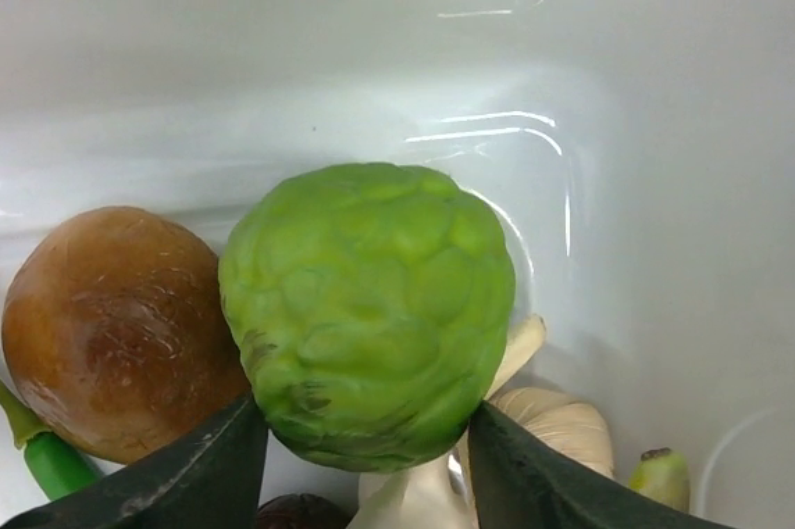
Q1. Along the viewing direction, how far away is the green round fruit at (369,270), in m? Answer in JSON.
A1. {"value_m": 0.114}

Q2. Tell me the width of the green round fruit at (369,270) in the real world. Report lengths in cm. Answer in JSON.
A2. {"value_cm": 6.1}

